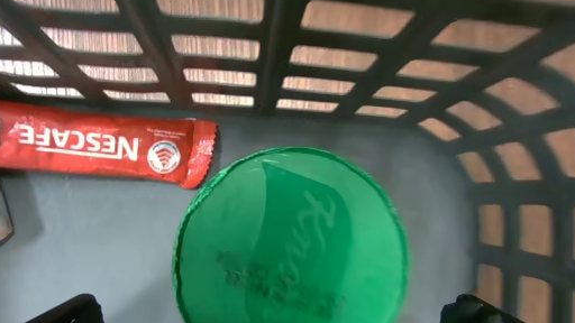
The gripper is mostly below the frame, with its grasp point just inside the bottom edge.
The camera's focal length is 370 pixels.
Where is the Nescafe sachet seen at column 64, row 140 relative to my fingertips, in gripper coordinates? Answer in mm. left 89, up 22 and forward 75
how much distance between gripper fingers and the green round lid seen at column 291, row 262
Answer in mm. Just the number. 14
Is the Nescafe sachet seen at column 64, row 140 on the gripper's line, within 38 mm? No
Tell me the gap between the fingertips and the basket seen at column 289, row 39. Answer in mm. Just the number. 76
